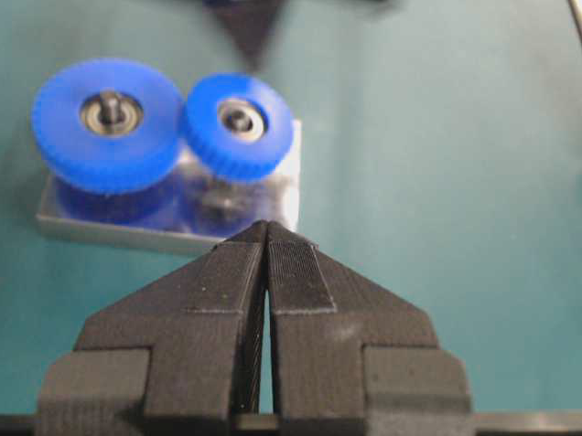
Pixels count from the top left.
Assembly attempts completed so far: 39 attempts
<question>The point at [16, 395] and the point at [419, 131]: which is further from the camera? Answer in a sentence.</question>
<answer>Comparing how far the point at [16, 395] and the point at [419, 131] are from the camera, the farther is the point at [419, 131].</answer>
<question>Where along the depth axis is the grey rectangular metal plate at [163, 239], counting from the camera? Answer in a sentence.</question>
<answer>From where the picture was taken, the grey rectangular metal plate at [163, 239] is about 13.1 inches away.</answer>
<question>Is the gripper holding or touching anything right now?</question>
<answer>Nothing, its fingers look empty</answer>
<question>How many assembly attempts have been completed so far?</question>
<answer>So far, 39 attempts have been completed.</answer>
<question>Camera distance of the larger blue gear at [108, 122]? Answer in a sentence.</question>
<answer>Along the camera's viewing axis, the larger blue gear at [108, 122] is 12.2 inches out.</answer>
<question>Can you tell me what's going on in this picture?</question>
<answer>A dark gripper with its fingers together points toward two blue toothed wheels mounted on a shiny metal base on a teal surface.</answer>
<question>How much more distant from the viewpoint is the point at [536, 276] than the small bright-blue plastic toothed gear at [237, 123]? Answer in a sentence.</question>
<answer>The camera's distance to the point at [536, 276] is greater than its distance to the small bright-blue plastic toothed gear at [237, 123] by 3.0 inches.</answer>
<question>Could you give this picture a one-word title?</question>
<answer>Gears</answer>
